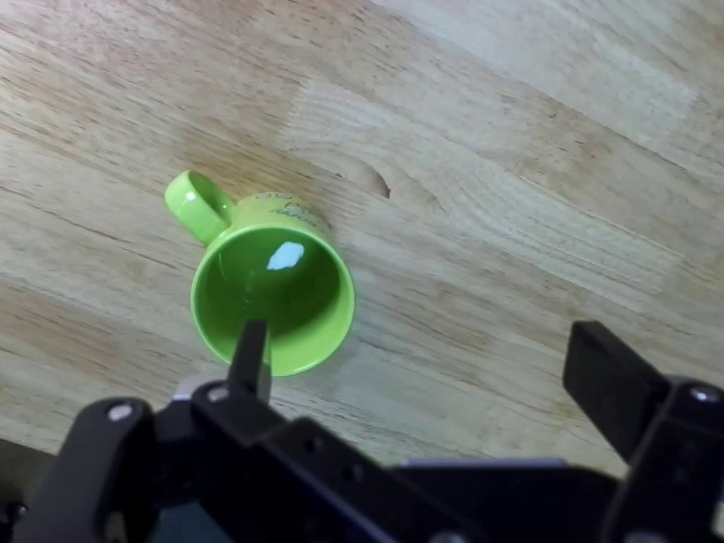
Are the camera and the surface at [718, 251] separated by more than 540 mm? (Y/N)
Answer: N
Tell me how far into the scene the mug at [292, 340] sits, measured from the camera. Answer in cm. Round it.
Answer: 33
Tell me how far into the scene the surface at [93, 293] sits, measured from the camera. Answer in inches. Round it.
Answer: 14
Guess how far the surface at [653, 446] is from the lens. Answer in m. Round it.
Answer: 0.10
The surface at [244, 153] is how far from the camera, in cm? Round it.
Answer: 35
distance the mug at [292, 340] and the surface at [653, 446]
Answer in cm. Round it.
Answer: 25
